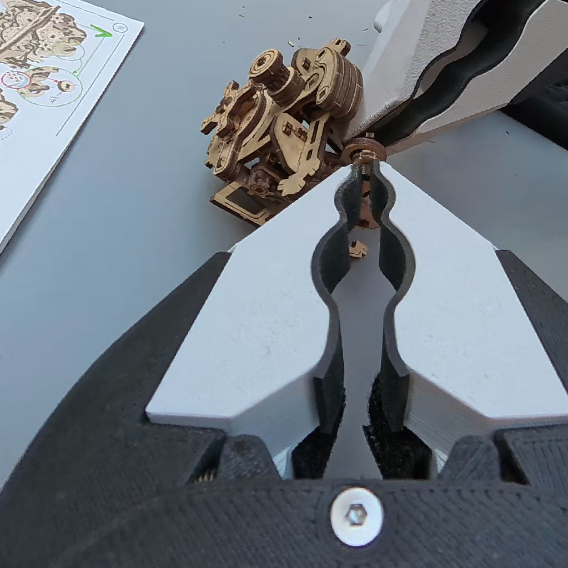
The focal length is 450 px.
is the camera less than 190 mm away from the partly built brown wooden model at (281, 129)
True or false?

True

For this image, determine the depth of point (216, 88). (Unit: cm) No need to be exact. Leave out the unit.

22

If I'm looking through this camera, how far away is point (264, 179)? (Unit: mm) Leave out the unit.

158

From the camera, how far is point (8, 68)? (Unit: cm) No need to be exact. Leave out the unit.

20

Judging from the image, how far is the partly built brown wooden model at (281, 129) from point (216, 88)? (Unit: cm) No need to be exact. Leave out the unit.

9

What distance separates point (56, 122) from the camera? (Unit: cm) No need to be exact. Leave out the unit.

19

